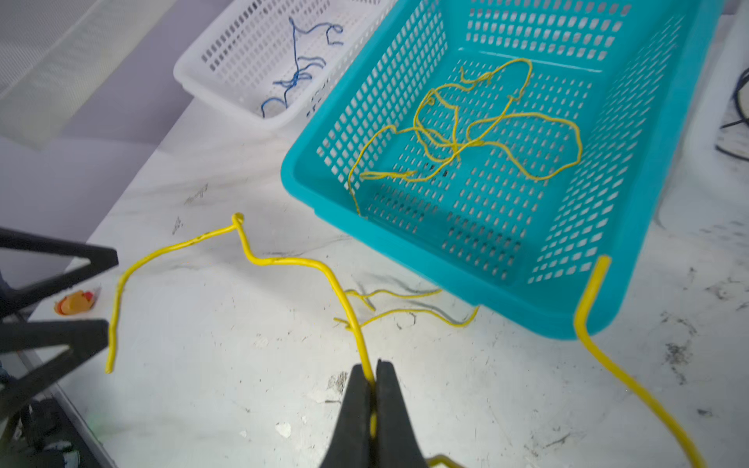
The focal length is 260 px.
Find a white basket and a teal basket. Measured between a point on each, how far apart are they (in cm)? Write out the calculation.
White basket: pixel (240, 55), depth ≈ 42.9 cm
Teal basket: pixel (505, 238), depth ≈ 26.8 cm
Difference across the image ≈ 44.2 cm
Depth difference = 42.9 − 26.8 = 16.1 cm
Total distance = √(difference across the image² + depth difference²) = √(44.2² + 16.1²) = 47.0 cm
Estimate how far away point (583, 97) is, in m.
0.305
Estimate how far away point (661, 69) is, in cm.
20.5
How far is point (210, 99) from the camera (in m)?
0.322
